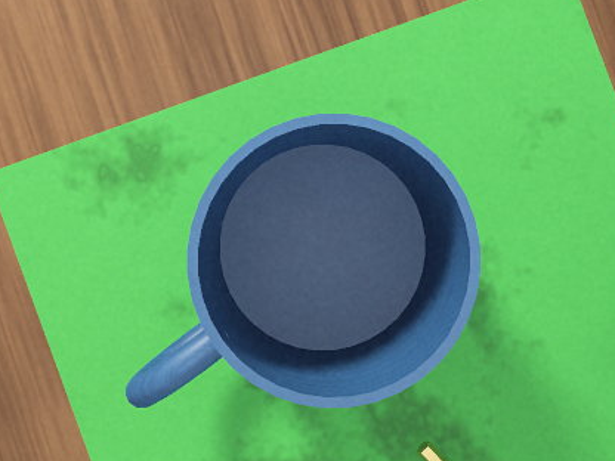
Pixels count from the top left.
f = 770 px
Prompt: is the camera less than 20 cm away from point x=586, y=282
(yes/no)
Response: No

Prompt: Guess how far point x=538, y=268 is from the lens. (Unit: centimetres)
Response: It's about 29.6 cm away.

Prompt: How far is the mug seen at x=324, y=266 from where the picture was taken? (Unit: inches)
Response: Looks like 11.4 in.

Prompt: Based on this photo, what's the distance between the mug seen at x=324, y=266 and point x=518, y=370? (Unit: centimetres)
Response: I'd say 8.4 cm.

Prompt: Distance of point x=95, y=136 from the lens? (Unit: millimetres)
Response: The camera is 290 mm from point x=95, y=136.

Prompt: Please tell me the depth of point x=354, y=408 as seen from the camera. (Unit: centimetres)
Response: About 29.6 cm.

